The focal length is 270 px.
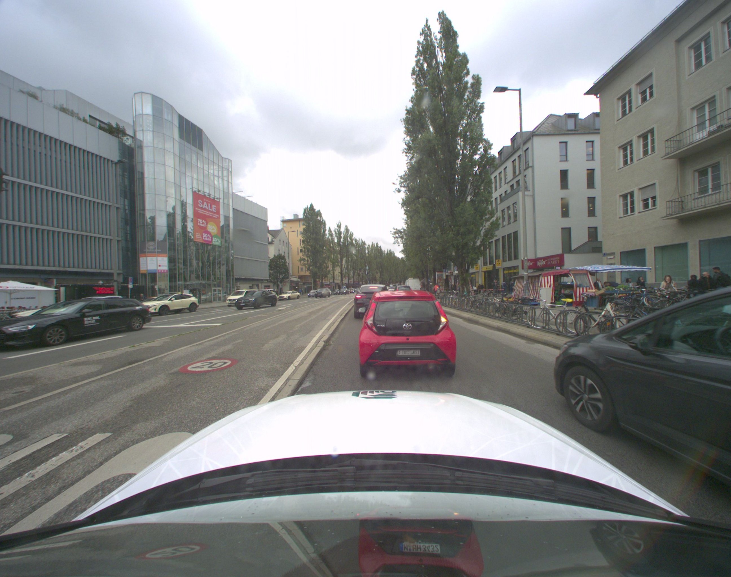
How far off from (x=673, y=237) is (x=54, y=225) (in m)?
53.3

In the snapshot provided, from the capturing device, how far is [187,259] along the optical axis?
36.2m

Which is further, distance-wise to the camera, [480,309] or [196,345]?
[480,309]

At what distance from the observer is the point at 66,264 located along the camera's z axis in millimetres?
28480

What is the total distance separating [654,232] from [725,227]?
3.94 metres

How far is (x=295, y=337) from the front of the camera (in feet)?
25.7

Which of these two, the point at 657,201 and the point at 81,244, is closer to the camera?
the point at 657,201

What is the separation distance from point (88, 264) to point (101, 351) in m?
33.4

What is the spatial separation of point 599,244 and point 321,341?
3389cm

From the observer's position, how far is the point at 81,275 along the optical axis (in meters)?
30.2

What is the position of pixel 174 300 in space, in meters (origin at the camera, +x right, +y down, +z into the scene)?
(-15.43, 1.09, 21.51)

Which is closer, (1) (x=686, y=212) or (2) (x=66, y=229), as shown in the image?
(1) (x=686, y=212)

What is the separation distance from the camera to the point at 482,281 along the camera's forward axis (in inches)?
1787

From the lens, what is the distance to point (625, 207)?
22105 millimetres

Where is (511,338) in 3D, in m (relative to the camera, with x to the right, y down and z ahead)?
(3.97, 1.43, 7.72)

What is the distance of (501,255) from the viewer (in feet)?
125

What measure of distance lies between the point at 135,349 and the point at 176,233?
113 ft

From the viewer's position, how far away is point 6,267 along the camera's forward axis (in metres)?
24.3

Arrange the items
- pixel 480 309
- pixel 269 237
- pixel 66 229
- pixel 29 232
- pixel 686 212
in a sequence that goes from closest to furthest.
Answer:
pixel 480 309 < pixel 686 212 < pixel 29 232 < pixel 66 229 < pixel 269 237

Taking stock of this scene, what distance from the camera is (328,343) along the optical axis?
24.3ft

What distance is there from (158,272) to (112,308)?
2692cm

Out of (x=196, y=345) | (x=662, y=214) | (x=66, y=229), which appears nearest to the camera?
(x=196, y=345)

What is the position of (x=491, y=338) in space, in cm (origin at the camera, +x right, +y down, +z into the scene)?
(342, 144, 772)
